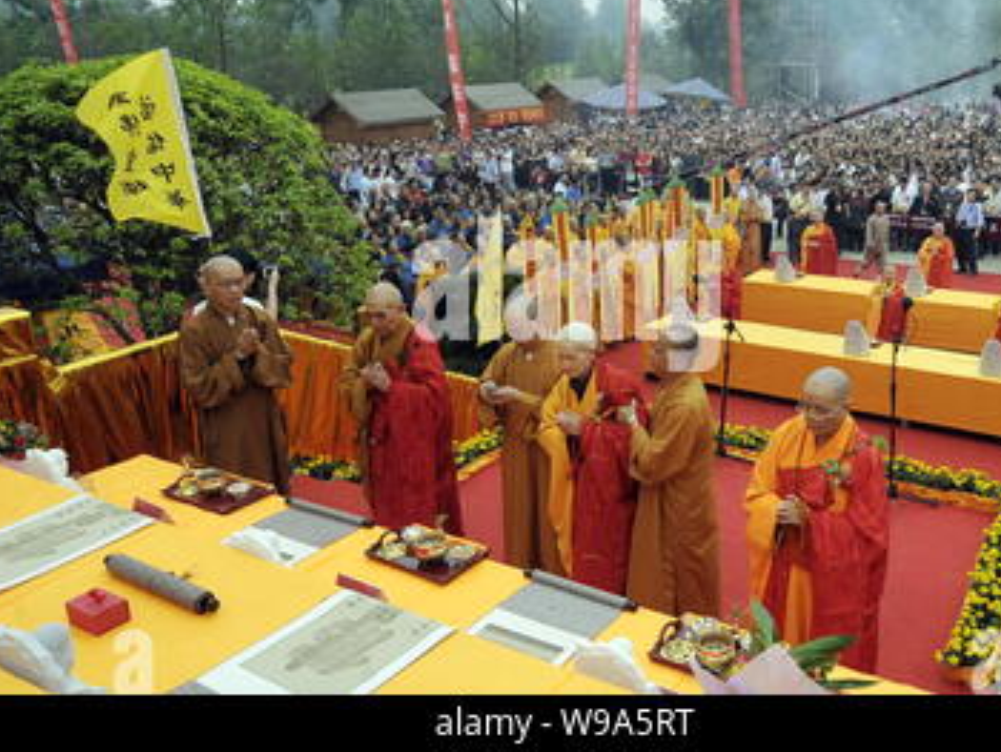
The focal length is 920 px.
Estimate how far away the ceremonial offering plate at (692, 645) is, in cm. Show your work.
Edges: (657, 636), (749, 651)
Real size ≈ 28.3 cm
Size in pixels = √((749 − 657)² + (651 − 636)²) = 93 px
Distance = focal length × real size / size in pixels = 920 × 28.3 / 93 = 280.0 cm
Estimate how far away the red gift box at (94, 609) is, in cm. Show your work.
Edges: (65, 612), (130, 612)
Real size ≈ 19.8 cm
Size in pixels = 130 − 65 = 65 px
Distance = focal length × real size / size in pixels = 920 × 19.8 / 65 = 280.2 cm
